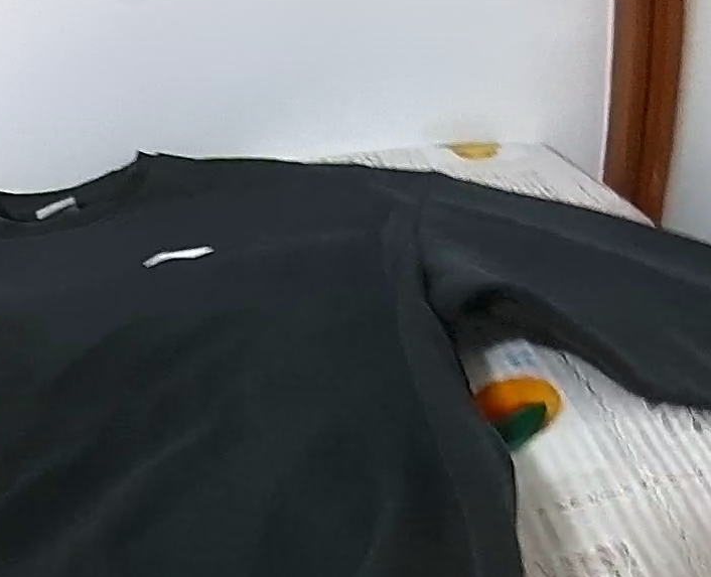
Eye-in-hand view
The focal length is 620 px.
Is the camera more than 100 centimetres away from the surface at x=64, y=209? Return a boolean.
False
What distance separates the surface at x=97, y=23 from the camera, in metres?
Its depth is about 0.486 metres.
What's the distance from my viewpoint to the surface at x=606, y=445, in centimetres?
Its depth is about 24.9 centimetres.
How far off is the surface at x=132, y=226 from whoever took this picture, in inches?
The depth is 18.5 inches.
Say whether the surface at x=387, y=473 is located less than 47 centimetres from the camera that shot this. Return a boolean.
True
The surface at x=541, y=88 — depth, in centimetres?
It's 59.2 centimetres away.
